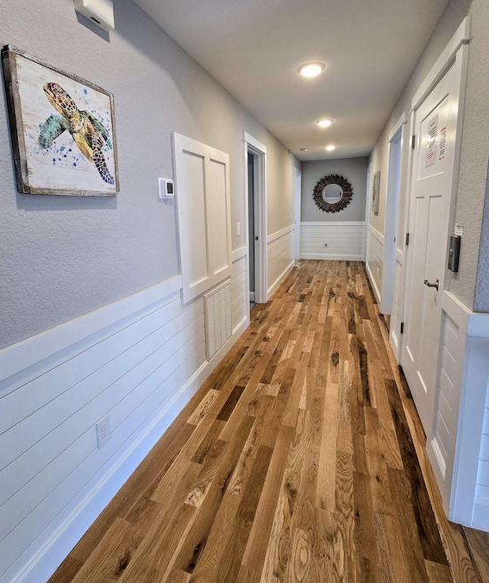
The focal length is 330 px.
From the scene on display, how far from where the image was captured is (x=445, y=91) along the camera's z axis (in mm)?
1643

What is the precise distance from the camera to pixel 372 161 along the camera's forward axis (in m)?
5.97

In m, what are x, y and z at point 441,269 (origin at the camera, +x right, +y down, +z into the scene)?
(0.98, -0.11, 1.65)

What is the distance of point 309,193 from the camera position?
792cm

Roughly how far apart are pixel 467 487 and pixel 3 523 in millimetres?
1705

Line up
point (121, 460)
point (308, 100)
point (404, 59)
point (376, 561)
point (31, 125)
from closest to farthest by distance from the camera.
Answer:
1. point (31, 125)
2. point (376, 561)
3. point (121, 460)
4. point (404, 59)
5. point (308, 100)

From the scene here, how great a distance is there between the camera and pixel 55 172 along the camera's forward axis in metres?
1.15

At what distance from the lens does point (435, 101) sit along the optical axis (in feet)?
5.98

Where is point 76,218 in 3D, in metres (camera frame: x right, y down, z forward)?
(-0.66, -0.29, 1.27)

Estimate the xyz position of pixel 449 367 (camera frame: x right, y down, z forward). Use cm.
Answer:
(92, 34, 149)

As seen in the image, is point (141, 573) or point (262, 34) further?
point (262, 34)

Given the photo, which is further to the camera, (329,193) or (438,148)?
(329,193)

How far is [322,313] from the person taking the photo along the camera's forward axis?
410 cm

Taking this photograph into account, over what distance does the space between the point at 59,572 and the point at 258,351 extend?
2.08 m

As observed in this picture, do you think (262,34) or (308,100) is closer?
(262,34)

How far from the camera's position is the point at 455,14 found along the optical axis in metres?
1.54

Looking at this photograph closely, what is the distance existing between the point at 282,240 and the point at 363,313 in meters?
2.32

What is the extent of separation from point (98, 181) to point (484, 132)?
4.85 feet

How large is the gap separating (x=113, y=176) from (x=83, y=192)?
21cm

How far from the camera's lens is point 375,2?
1665 millimetres

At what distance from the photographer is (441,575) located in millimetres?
1207

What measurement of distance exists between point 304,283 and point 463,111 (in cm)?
441

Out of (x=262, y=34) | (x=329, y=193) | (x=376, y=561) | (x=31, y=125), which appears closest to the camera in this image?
(x=31, y=125)
